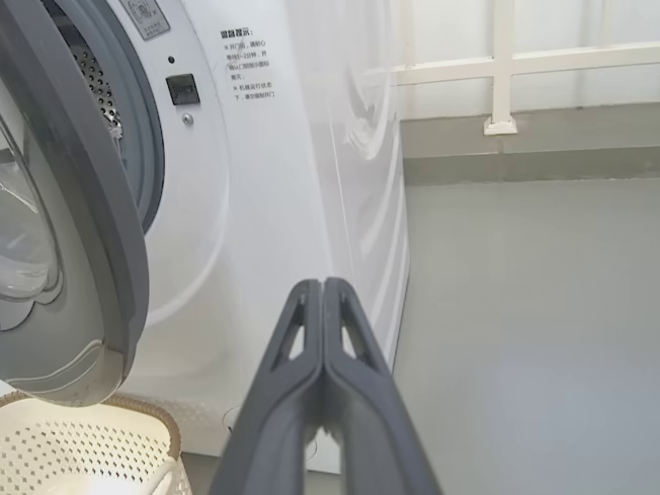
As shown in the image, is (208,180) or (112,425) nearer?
(208,180)

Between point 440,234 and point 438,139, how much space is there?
0.29 m

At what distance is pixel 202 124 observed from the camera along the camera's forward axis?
1.191 ft

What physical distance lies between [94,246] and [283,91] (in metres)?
0.15

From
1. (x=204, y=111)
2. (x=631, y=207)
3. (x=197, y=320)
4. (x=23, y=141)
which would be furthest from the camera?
(x=631, y=207)

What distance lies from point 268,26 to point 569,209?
2.808 ft

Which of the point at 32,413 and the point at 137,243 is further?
the point at 32,413

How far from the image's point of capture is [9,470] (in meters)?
0.59

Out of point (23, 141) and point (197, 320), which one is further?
point (197, 320)

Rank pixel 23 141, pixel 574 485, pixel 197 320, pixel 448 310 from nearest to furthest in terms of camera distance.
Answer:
pixel 23 141 → pixel 197 320 → pixel 574 485 → pixel 448 310

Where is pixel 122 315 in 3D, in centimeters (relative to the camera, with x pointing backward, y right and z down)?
(-29.5, -12.5, 4.1)

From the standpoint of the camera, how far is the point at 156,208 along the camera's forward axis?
16.73 inches

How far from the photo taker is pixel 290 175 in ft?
1.16

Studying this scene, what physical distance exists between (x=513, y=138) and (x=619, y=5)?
1.079 feet

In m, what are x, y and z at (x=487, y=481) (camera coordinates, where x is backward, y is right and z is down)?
(-0.559, 0.169, 0.252)

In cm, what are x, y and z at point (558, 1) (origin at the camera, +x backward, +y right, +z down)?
(-100.6, 47.2, -50.8)

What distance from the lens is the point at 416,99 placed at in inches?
47.17

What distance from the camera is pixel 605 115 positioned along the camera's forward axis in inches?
45.29

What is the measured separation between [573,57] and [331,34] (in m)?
0.85

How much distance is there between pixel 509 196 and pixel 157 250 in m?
0.82

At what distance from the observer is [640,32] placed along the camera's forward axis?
3.316 ft

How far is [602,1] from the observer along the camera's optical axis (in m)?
0.99

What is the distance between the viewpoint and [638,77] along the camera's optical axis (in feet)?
3.70
